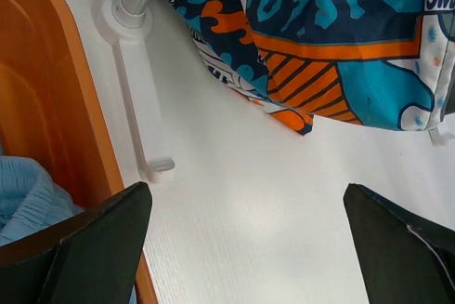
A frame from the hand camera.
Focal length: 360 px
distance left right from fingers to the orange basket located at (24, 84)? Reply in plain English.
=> It's 0.210 m left.
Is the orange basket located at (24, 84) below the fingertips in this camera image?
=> No.
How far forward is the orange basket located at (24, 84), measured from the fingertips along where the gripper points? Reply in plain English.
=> The orange basket located at (24, 84) is 0.173 m ahead.
